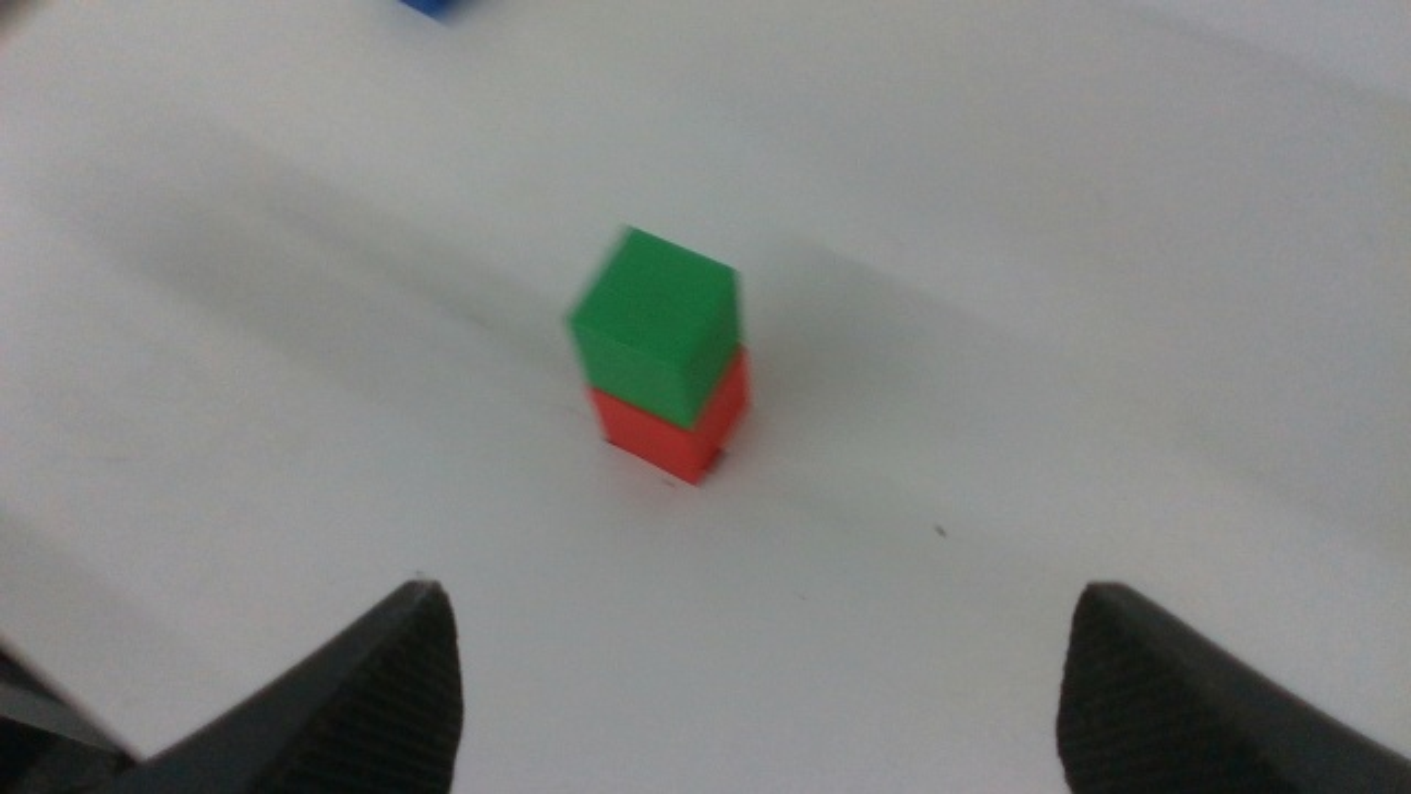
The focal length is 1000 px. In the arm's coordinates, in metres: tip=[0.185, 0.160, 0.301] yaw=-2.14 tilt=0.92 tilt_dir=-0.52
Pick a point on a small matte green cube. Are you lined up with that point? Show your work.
Small matte green cube: pixel (653, 320)
Where the gripper would land, going straight down: below the image
Error right in the image: about -0.039 m
Error up in the image: about 0.191 m
Image right, in the arm's axes = (cos(yaw), sin(yaw)) = (cos(-2.14), sin(-2.14)) = (-0.539, -0.842)
Image up, in the arm's axes = (-sin(yaw), cos(yaw)) = (0.842, -0.539)
Move = error right * image right + error up * image up = -0.039 * (-0.539, -0.842) + 0.191 * (0.842, -0.539) = (0.182, -0.070) m
New position = tip + move = (0.185, 0.160) + (0.182, -0.070) = (0.367, 0.090) m
Length of the move = sqrt(0.182^2 + (-0.070)^2) = 0.195 m
Lined up (within 0.02 m)? 0.195 >= 0.02, so no
